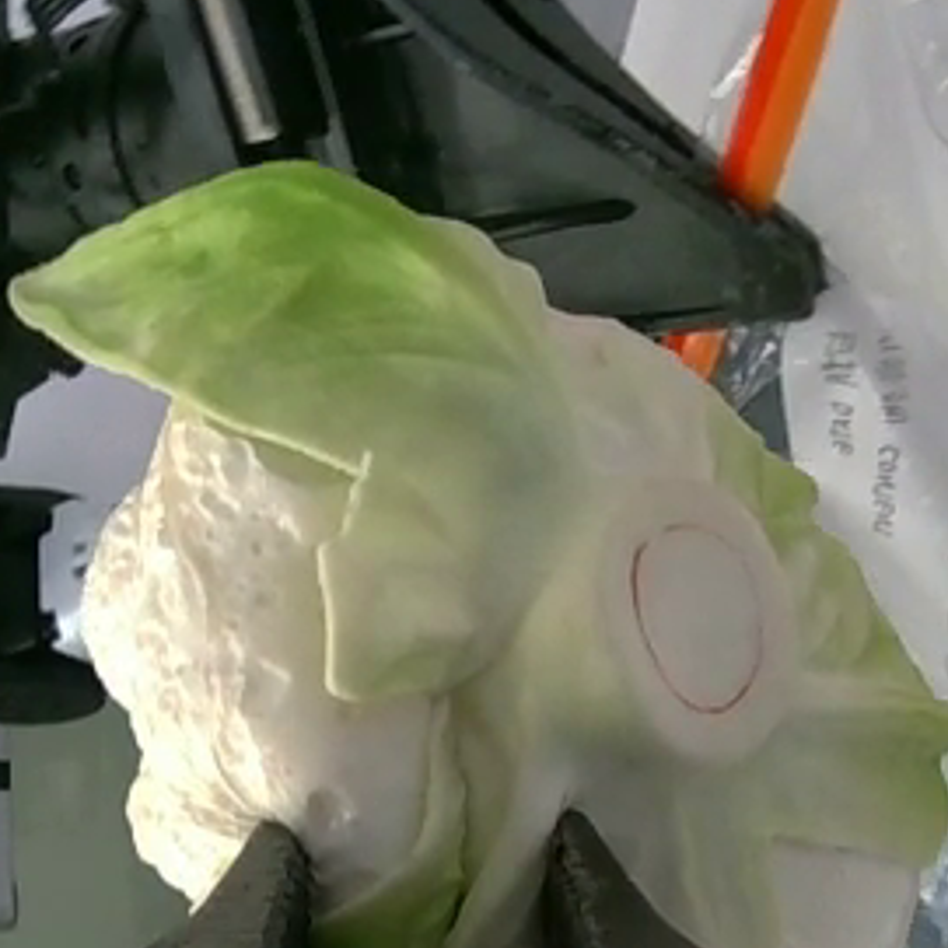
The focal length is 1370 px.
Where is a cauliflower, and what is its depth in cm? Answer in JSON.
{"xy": [484, 760], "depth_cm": 13.6}
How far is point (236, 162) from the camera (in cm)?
25.0
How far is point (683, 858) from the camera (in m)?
0.145
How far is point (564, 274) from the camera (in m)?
0.258
